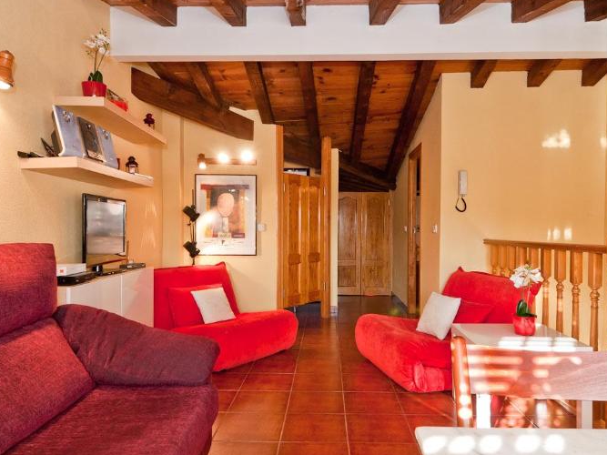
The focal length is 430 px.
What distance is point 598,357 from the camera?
1.04 meters

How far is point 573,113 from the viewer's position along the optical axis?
432 centimetres

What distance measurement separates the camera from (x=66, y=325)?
7.04 feet

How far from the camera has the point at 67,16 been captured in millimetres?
2979

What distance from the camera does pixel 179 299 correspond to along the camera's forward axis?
3.90 metres

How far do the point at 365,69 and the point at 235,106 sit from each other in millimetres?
1779

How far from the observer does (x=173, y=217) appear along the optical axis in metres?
5.13

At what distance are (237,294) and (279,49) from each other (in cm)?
307

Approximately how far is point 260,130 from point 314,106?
0.75 meters

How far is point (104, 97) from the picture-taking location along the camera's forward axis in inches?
114

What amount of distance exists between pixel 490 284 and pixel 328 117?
3.40m

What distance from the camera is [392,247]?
782 centimetres

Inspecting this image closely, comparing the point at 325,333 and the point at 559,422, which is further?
the point at 325,333

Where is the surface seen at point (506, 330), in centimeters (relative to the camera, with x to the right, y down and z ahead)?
(138, 70, 286)

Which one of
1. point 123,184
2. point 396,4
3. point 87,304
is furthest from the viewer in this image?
point 123,184

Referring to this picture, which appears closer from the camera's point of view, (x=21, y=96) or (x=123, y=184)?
(x=21, y=96)

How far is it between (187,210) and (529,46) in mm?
3709

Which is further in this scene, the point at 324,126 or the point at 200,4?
the point at 324,126

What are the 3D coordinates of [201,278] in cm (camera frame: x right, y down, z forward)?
(-98, 50, 428)

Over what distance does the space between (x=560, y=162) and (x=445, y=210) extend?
1290 millimetres

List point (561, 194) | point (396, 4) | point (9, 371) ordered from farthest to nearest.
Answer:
point (561, 194), point (396, 4), point (9, 371)

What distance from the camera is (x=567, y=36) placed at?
3301 mm

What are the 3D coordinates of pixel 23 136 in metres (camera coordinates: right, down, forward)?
(-1.59, -0.52, 2.56)
